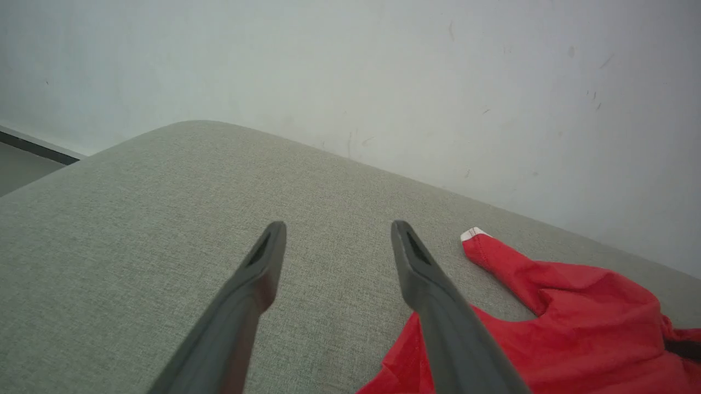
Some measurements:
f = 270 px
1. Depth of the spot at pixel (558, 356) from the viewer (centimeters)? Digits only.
19.5
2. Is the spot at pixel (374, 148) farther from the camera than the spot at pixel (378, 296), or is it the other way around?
spot at pixel (374, 148)
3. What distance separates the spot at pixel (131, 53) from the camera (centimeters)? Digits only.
60.0
